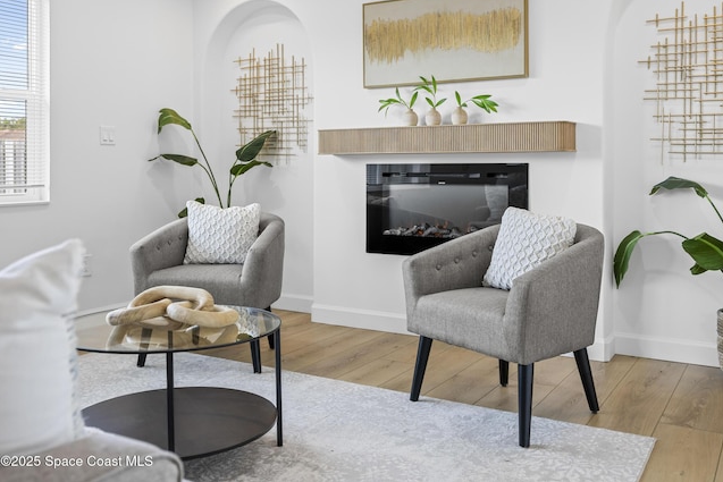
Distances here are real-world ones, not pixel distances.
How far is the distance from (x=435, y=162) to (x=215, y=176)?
191cm

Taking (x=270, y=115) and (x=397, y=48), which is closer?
(x=397, y=48)

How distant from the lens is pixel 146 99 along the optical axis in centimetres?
494

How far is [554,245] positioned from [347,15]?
2263 mm

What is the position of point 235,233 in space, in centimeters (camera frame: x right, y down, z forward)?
(-68, -4, 384)

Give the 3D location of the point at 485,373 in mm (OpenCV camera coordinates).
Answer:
(594, 638, 3429)

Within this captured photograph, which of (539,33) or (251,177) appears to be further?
(251,177)

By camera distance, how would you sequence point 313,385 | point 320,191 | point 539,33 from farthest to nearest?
1. point 320,191
2. point 539,33
3. point 313,385

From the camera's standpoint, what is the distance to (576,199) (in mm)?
3747

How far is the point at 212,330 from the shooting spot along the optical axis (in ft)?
7.93

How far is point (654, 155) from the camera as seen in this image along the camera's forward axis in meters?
3.68

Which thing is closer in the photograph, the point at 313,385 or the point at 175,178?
the point at 313,385

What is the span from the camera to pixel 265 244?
360cm

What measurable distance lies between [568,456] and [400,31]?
2722 millimetres

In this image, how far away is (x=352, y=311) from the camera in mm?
4504

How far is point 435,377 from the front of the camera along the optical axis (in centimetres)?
337

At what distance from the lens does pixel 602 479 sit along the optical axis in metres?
2.22

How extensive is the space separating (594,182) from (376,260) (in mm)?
1400

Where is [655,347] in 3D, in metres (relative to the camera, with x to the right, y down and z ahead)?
(1.54, 0.56, 3.74)

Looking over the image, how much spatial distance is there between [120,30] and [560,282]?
3.51m

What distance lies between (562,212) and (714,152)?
2.56ft

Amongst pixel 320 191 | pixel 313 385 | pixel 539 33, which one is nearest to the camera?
pixel 313 385

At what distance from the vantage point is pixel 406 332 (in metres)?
4.31
